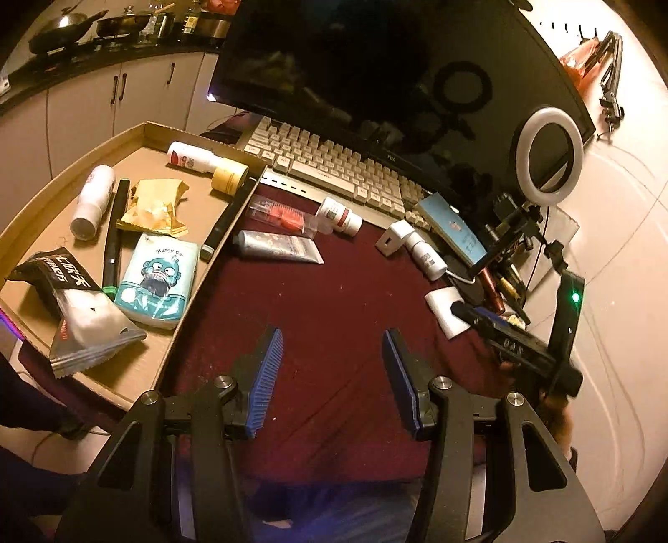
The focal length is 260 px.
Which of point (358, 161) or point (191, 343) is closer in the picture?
point (191, 343)

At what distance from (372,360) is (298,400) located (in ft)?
0.28

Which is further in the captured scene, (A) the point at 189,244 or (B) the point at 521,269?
(B) the point at 521,269

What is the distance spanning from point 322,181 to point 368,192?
8.4cm

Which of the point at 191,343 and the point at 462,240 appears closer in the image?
the point at 191,343

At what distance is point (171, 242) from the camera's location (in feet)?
0.59

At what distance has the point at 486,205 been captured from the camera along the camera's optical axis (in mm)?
529

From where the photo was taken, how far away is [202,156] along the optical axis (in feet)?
0.87

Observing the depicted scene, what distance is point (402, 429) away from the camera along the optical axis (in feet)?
0.64

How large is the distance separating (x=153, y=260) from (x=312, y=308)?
0.486 ft

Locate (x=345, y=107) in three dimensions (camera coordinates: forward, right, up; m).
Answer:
(0.374, 0.024, 0.282)

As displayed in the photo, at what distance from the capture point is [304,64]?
12.11 inches

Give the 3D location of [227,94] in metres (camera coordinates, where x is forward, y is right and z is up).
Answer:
(0.337, -0.178, 0.306)

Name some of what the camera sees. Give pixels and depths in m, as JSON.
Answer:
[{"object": "cardboard tray", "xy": [138, 368], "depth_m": 0.128}]

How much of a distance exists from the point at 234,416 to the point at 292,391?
4.91 inches

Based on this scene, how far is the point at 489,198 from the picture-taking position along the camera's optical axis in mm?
511

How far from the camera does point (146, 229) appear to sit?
0.17 metres

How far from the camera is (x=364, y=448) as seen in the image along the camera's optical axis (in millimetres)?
170
